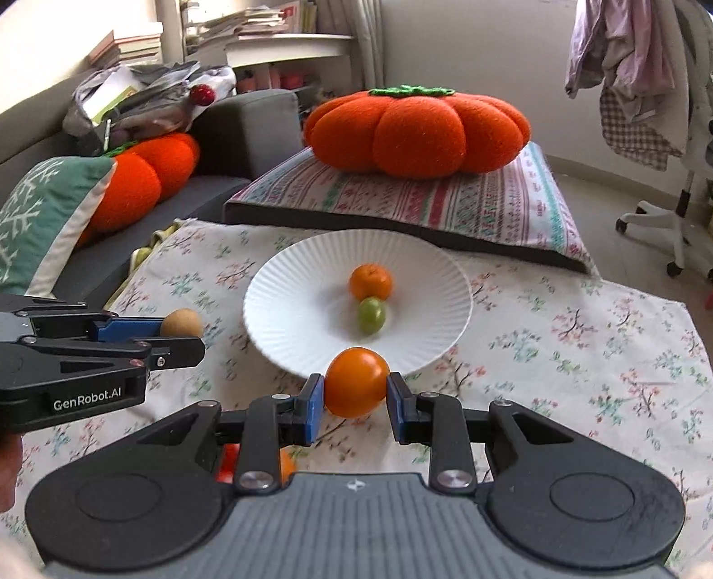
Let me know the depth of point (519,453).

6.0 cm

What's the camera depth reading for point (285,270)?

35.1 cm

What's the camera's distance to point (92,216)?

39.8 cm

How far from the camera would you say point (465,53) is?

144.7 cm

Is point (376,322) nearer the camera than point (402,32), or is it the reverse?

point (376,322)

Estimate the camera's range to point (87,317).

14.9 cm

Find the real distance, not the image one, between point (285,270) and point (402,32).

189.1 cm

